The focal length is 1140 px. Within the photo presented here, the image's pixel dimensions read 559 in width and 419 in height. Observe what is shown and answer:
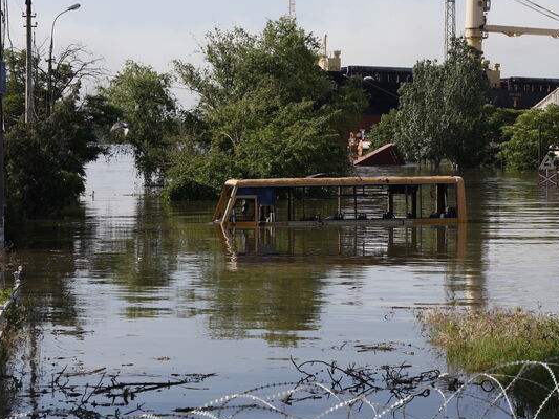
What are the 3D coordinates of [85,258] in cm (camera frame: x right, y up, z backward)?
(-494, -124, -2911)

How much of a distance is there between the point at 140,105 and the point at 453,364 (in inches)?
2498

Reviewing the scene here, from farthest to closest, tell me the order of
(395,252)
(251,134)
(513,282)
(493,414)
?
(251,134)
(395,252)
(513,282)
(493,414)

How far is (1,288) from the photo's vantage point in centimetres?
2160

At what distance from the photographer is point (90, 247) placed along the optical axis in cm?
3219

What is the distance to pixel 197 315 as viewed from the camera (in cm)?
1866

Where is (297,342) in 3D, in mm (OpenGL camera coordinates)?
(250, -1857, -15890)

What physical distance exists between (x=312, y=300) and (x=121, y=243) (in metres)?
14.2

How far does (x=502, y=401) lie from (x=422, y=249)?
18312mm

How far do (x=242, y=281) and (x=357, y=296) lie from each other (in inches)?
140

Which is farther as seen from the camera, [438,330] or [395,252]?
[395,252]

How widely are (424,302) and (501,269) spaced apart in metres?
5.92

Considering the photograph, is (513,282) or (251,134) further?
(251,134)

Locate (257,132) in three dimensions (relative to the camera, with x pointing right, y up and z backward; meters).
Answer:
(-1.12, 3.94, -58.04)

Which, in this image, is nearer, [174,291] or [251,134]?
[174,291]

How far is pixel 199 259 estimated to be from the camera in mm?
28468

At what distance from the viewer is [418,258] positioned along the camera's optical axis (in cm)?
2815

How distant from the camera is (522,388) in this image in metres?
12.5

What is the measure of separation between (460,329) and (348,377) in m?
2.81

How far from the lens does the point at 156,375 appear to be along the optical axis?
44.5 feet

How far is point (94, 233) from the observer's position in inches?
1490

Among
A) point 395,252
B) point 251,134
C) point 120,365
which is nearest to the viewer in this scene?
point 120,365

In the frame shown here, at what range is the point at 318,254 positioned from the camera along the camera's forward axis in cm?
2945
